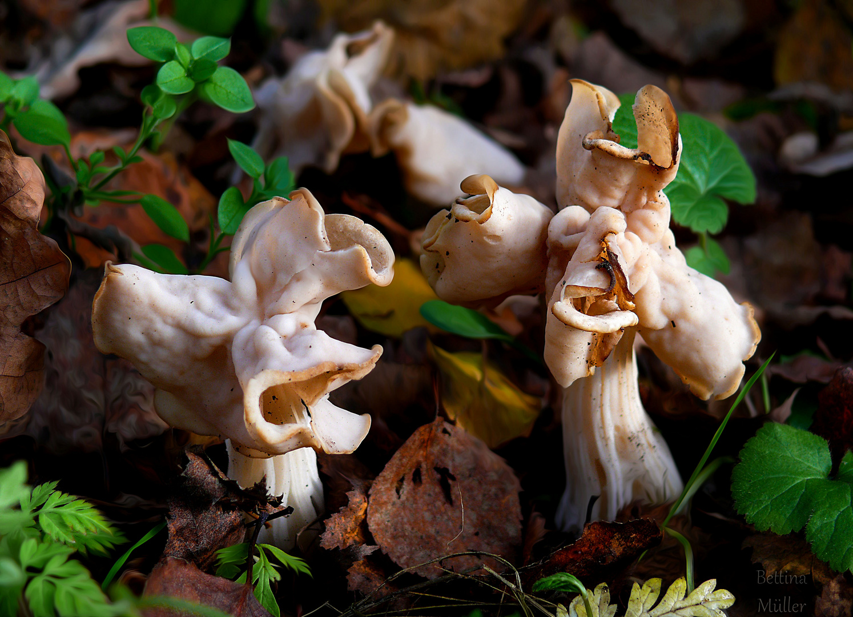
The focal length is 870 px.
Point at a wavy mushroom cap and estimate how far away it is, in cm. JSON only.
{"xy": [250, 329], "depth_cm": 17.8}
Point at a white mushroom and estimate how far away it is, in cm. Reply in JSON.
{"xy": [627, 301], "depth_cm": 18.5}
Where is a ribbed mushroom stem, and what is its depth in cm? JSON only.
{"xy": [611, 444], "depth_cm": 21.5}
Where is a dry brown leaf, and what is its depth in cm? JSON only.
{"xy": [445, 502], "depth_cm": 21.0}
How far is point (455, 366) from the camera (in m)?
0.250
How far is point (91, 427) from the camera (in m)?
0.214
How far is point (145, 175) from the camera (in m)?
0.285
